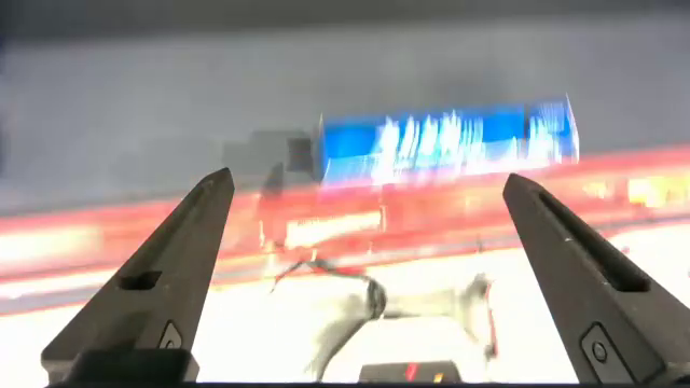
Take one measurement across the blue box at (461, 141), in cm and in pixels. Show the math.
True size ≈ 18.1 cm
Edges: (320, 155), (576, 131)
Size in the image = √((576 - 320)² + (155 - 131)²) = 257 px
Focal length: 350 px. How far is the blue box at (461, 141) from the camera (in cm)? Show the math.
Depth = focal length · true size / size in the image = 350 · 18.1 / 257 = 24.6 cm
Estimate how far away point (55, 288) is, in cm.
24.5
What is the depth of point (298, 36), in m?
0.296
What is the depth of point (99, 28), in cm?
28.0
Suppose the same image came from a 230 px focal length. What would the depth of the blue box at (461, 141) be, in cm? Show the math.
Depth = focal length · true size / size in the image = 230 · 18.1 / 257 = 16.2 cm
